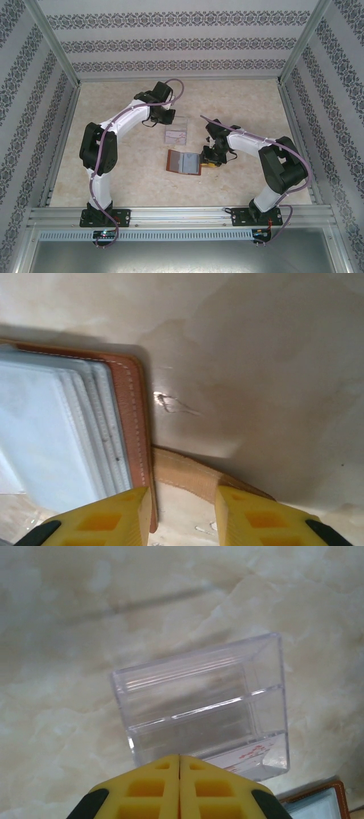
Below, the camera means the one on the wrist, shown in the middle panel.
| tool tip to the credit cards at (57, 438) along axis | 0.5 in |
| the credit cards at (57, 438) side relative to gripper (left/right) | left |
